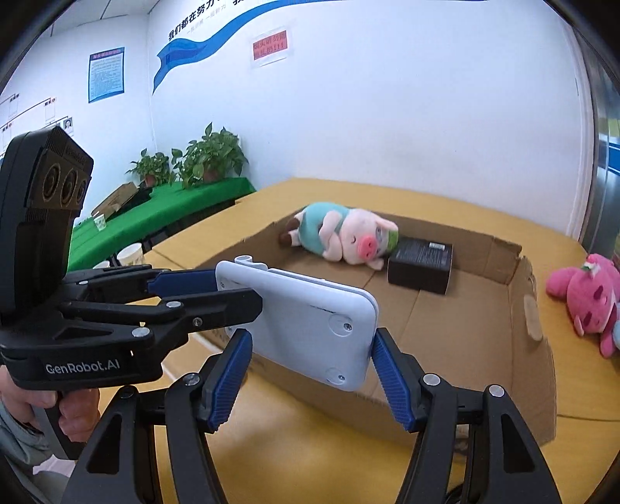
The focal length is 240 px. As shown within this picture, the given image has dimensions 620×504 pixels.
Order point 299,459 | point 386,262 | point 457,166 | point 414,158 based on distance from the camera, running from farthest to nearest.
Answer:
point 414,158 > point 457,166 > point 386,262 > point 299,459

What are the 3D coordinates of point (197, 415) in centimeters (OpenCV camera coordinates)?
(-3.5, 4.5, 5.7)

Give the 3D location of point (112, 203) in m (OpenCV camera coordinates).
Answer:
(-1.199, -0.396, 1.024)

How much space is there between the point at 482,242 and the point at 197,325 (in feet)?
1.423

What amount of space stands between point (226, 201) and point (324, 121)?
27.91 inches

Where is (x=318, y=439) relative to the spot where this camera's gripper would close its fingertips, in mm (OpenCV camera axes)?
(7, 127, 57)

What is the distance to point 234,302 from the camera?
0.375 ft

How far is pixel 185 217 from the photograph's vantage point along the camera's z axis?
1106 millimetres

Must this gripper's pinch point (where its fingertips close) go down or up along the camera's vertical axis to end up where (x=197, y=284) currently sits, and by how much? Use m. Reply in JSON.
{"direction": "up", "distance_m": 0.026}

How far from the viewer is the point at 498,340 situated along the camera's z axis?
238mm

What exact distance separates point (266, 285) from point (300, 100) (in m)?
1.086

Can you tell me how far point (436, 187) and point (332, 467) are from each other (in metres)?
0.917

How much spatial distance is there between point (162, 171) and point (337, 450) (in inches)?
90.28

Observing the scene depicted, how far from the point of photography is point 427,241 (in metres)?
0.388

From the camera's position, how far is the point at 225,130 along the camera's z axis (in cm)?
119.7

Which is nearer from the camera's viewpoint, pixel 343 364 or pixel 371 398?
pixel 343 364

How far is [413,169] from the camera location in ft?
2.623

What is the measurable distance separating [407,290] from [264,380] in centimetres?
24.7

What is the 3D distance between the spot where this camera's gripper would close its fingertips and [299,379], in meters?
0.080

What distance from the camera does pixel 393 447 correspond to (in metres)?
0.168

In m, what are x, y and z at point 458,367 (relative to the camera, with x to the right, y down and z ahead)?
(0.175, 0.116, 0.224)

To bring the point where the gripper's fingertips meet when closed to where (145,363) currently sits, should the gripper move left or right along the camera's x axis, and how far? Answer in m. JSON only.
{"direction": "left", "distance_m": 0.054}

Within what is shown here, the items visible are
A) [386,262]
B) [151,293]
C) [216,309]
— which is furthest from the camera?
[386,262]

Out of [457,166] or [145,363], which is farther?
[457,166]

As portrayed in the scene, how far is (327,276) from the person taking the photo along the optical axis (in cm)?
39.7

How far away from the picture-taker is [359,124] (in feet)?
2.692

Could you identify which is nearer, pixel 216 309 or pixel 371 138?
pixel 216 309
